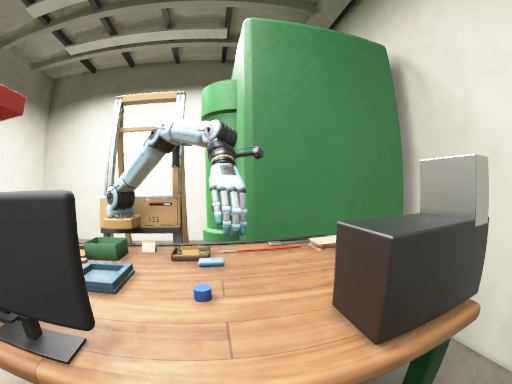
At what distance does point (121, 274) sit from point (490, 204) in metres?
1.869

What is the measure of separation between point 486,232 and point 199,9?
4393 mm

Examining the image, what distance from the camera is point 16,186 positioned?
321.4 cm

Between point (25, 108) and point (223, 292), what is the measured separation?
6.079m

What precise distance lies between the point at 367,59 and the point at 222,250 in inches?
67.90

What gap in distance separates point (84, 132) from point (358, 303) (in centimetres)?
602.9

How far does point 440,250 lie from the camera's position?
33.0cm

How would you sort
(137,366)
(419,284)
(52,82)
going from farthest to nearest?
(52,82), (419,284), (137,366)

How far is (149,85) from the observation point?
4.680 metres

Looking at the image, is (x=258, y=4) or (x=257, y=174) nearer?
(x=257, y=174)

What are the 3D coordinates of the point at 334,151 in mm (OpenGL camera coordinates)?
(511, 264, -1480)

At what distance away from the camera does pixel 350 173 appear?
1.504 meters

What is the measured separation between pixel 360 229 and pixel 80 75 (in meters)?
6.729

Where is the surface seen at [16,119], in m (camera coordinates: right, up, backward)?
(-5.058, 1.531, -3.037)

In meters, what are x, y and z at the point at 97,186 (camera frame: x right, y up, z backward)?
(-3.551, 0.123, -4.532)

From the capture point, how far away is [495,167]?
910 mm

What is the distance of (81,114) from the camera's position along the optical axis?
439.3cm

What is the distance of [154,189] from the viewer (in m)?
4.775

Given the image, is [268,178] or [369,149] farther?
[369,149]

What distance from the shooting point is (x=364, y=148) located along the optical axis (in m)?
1.522

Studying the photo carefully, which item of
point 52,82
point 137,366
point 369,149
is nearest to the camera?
point 137,366

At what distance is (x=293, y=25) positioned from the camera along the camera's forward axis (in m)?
1.419

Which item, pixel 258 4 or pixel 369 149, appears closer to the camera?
pixel 369 149
